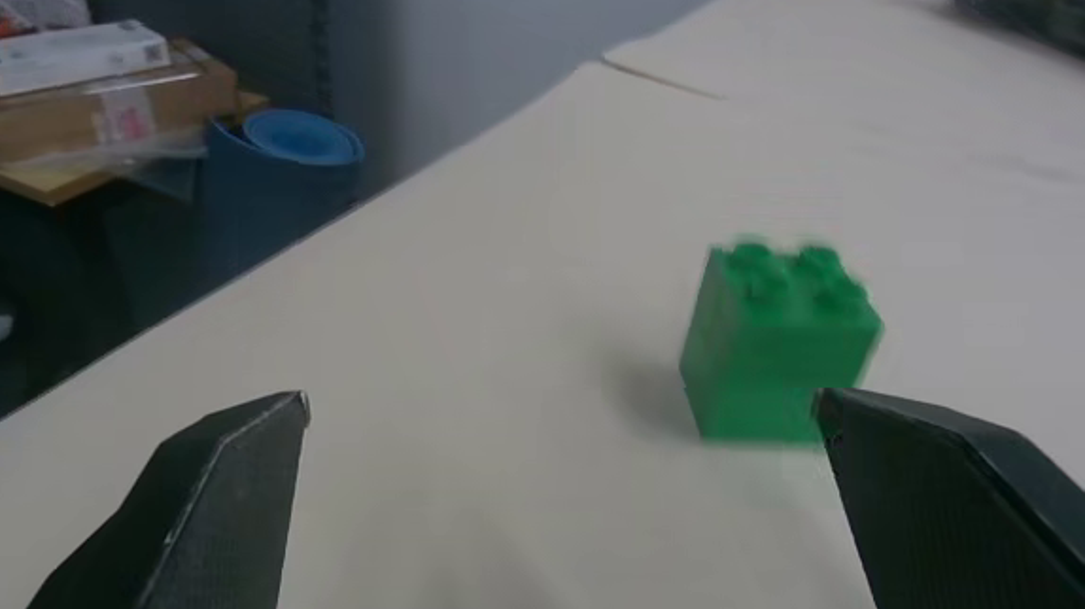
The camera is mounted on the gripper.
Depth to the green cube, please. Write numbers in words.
Sixteen centimetres

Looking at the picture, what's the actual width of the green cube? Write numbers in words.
Four centimetres

